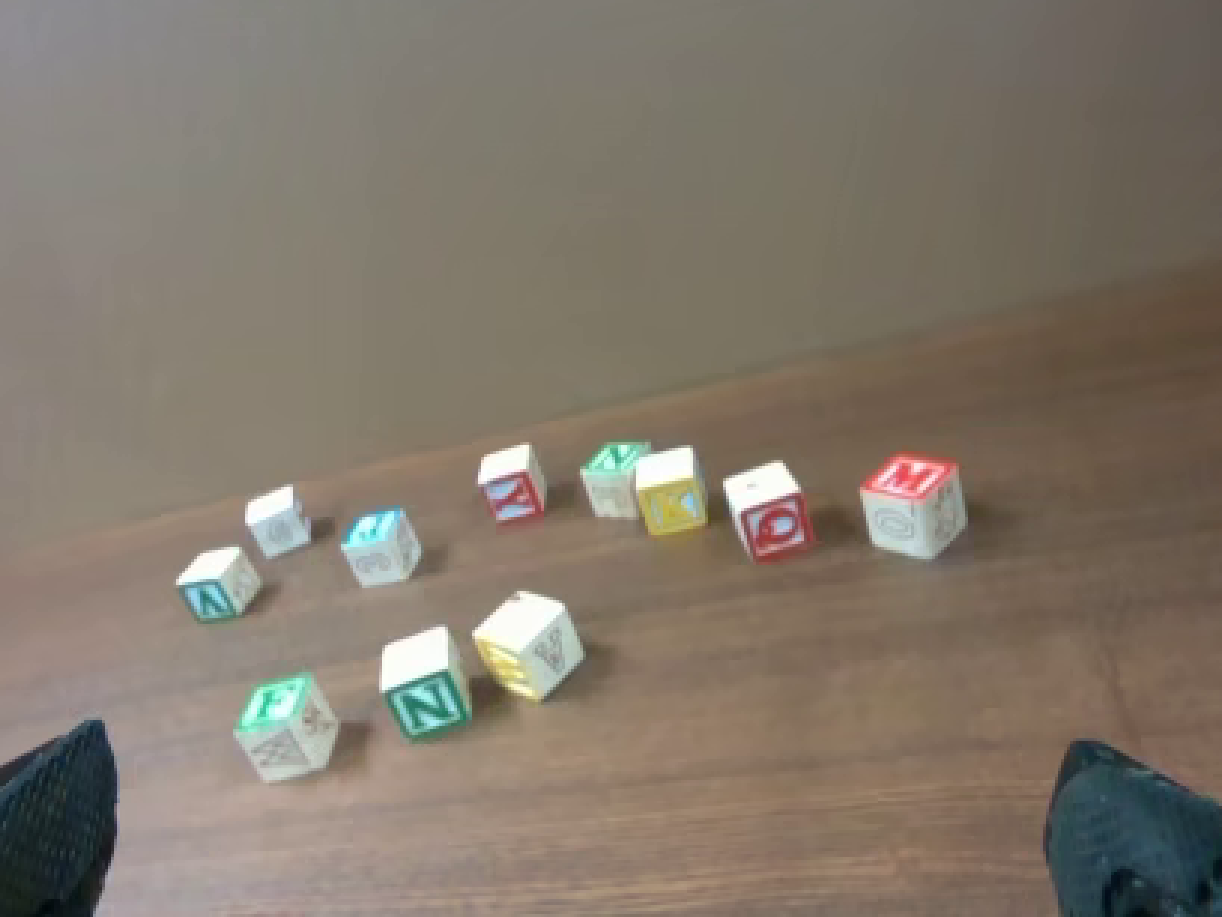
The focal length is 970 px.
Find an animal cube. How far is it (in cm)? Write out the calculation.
Position in the image: (422, 673)
Edges: (408, 636), (441, 732)
Size in the image = √((441 − 408)² + (732 − 636)²) = 102 px
Actual size ≈ 4.3 cm
Distance from the camera = focal length × actual size / size in the image = 970 × 4.3 / 102 = 40.9 cm
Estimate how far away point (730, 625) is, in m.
0.411
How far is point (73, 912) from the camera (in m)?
0.088
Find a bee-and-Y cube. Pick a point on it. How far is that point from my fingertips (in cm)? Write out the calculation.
Where the fingertips would meet: pixel (580, 785), depth ≈ 9.5 cm
Bee-and-Y cube: pixel (527, 643), depth ≈ 39.7 cm
Ahead = object depth − fingertip depth = 39.7 − 9.5 = 30.2 cm
Right of the fingertips ≈ -2.2 cm
Down from the fingertips ≈ 5.3 cm
Straight-line distance = √(ahead² + right² + down²) = √(30.2² + (-2.2)² + 5.3²) = 30.7 cm
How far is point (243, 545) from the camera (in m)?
0.644
